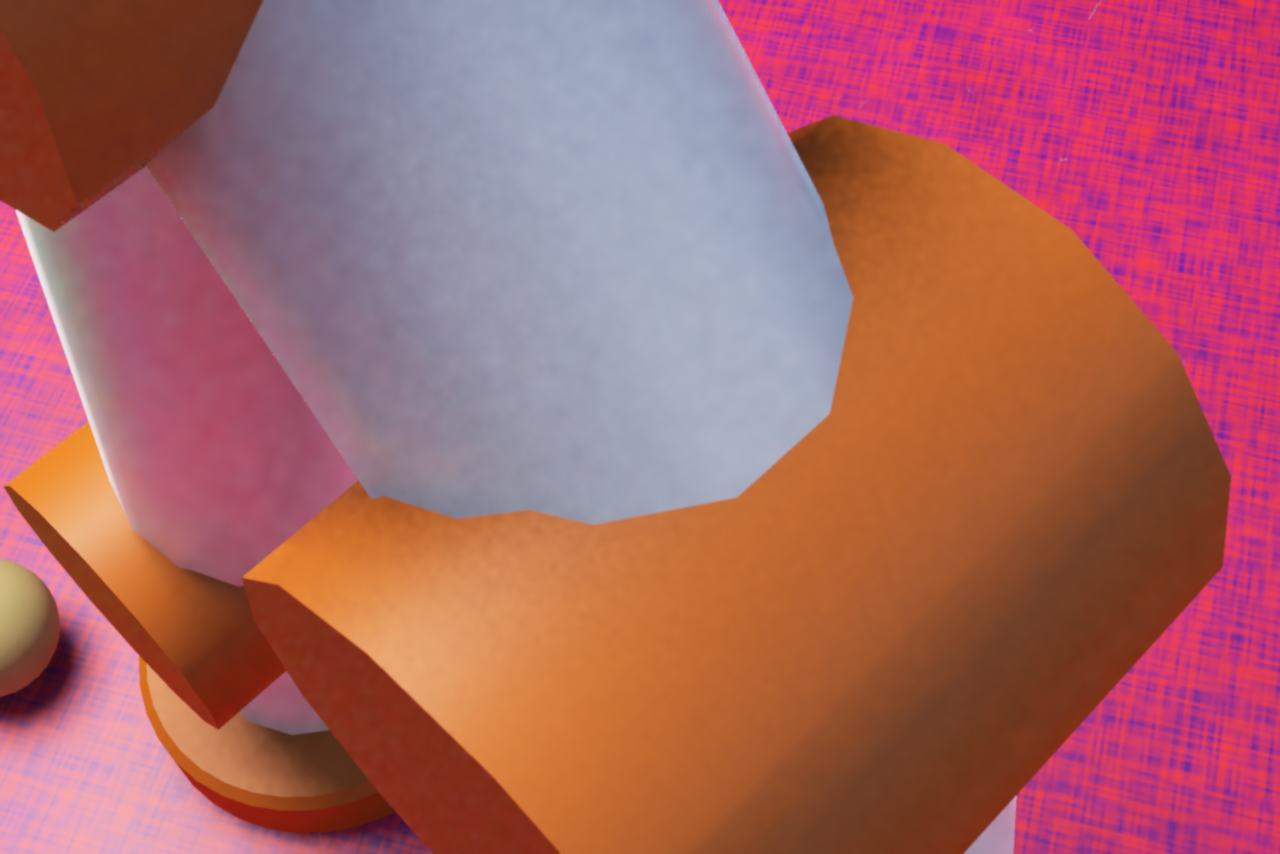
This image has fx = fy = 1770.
the spot at pixel (293, 342) depth estimate (centimetres)	24
distance between the spot at pixel (678, 362) and the spot at pixel (1086, 339) (centimetres)	6
the spot at pixel (504, 319) depth estimate (centimetres)	22
distance between the spot at pixel (504, 319) and the spot at pixel (293, 342) (centimetres)	3
the spot at pixel (51, 671) farther than the spot at pixel (1086, 339) by (centimetres)	48
